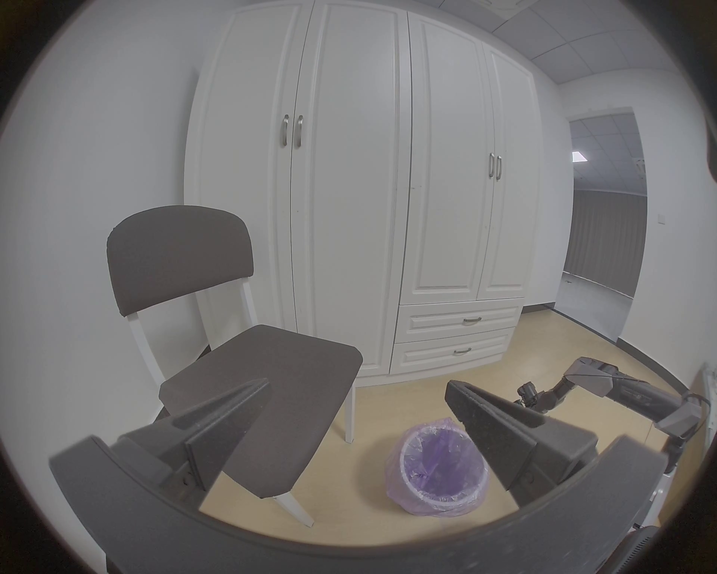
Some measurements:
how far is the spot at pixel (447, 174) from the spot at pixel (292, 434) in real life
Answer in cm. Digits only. 87.2
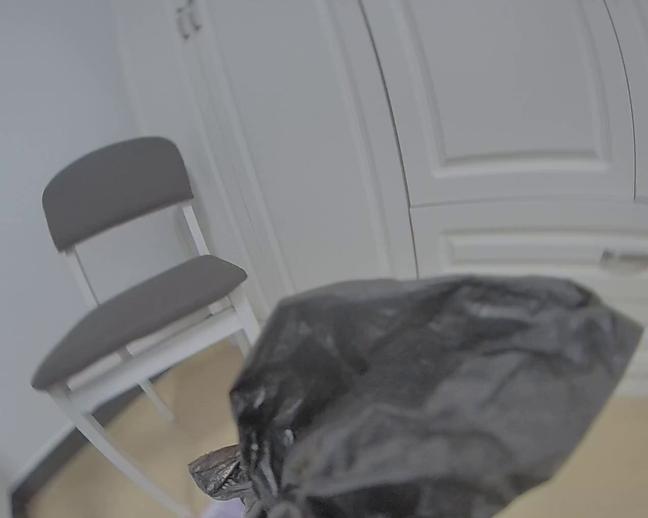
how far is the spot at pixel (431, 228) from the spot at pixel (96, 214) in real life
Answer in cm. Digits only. 76.2
